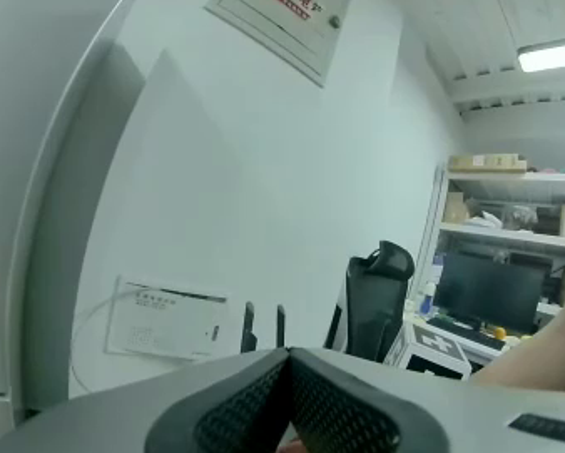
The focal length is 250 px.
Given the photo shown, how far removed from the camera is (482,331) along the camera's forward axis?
1.181m

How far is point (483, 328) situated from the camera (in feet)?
3.900

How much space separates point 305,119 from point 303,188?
23.4 cm

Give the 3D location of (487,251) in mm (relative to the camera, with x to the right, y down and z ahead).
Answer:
(1828, 238, 1875)

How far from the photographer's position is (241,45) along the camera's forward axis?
64.8 centimetres

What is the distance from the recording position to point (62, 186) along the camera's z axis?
1.556 feet

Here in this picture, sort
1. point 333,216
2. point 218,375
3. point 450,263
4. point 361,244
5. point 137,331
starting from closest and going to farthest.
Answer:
point 218,375 → point 137,331 → point 333,216 → point 361,244 → point 450,263

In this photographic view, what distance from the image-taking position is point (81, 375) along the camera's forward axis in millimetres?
517

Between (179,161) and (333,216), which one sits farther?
(333,216)

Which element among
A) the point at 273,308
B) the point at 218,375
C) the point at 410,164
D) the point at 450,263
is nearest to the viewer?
the point at 218,375

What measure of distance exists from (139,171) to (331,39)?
0.831 m

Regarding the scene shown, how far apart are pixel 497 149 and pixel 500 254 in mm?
1047

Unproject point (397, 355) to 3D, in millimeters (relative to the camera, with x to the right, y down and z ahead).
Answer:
(109, 124, 215)

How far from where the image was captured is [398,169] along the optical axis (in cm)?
150.9

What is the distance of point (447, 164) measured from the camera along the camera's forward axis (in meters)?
1.741

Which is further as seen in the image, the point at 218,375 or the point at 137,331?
the point at 137,331

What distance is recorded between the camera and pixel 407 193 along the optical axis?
1.599 metres

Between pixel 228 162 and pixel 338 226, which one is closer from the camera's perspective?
pixel 228 162

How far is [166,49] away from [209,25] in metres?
0.152

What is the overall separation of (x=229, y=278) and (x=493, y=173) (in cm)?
190.8

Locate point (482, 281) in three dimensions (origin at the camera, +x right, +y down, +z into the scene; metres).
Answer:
(1.174, 0.335, 1.236)

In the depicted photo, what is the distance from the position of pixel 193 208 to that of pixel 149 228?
0.123 metres

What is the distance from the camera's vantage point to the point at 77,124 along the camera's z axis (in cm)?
47.3
